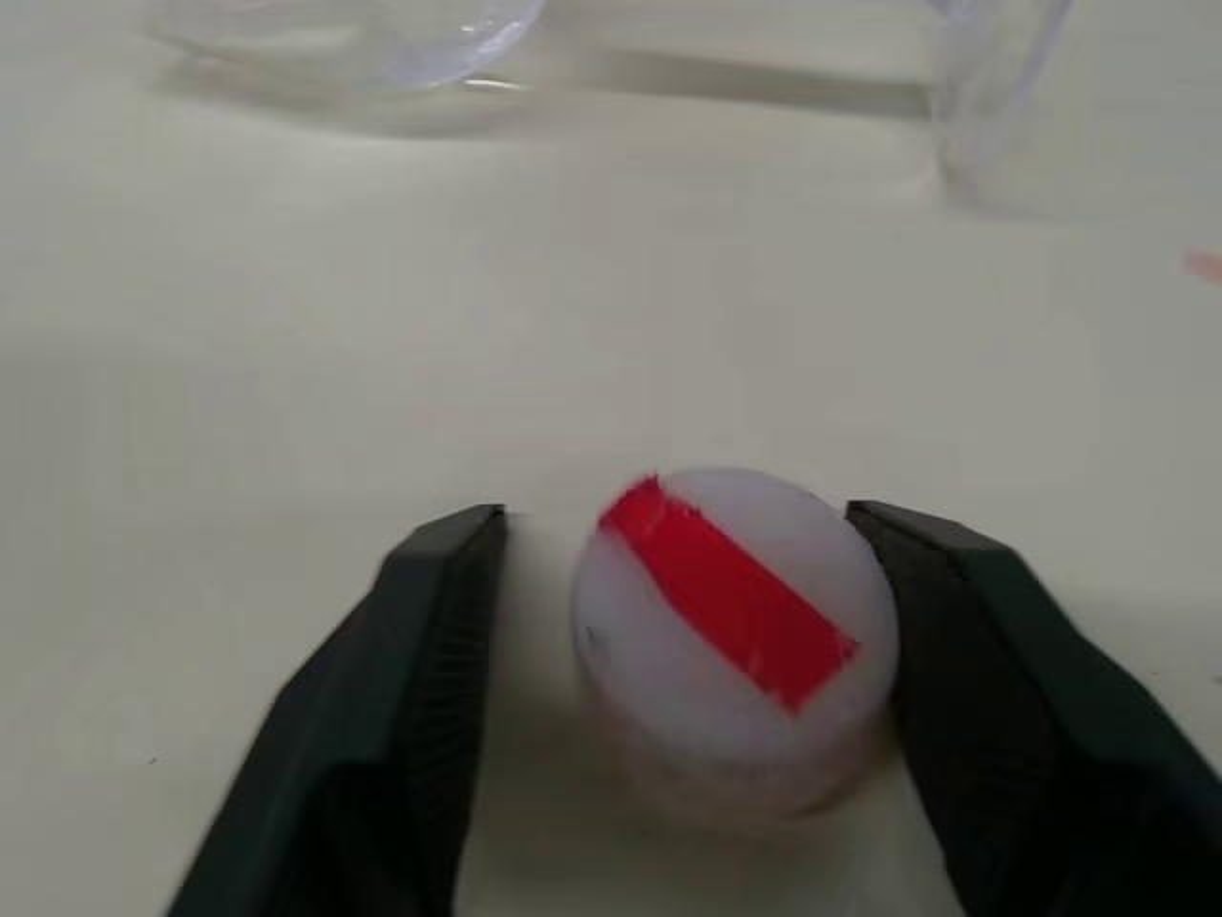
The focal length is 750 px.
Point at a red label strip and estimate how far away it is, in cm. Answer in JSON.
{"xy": [739, 606], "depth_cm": 7.7}
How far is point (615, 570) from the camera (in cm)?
8.3
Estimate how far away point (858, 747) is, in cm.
7.9
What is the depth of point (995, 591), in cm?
7.1
